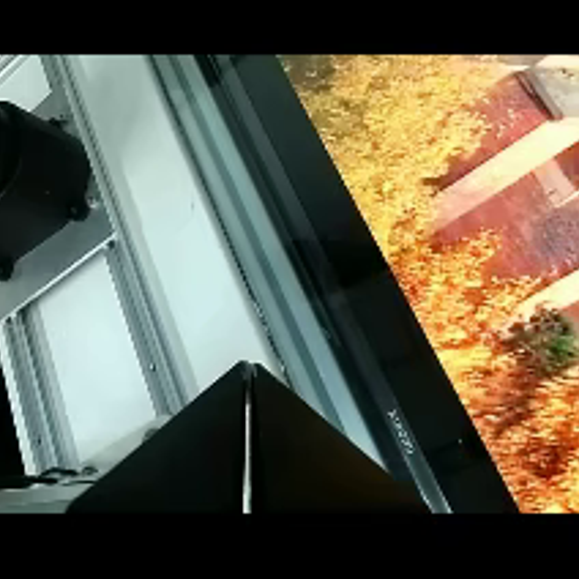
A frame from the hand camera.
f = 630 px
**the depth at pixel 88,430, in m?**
0.47 metres or so.

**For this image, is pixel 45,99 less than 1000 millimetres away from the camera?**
Yes

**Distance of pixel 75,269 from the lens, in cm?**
Its depth is about 52 centimetres.

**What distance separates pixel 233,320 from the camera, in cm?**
Its depth is about 43 centimetres.

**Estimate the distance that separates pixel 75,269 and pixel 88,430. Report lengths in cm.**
It's about 14 centimetres.

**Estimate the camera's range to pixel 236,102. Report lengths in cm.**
Roughly 49 centimetres.

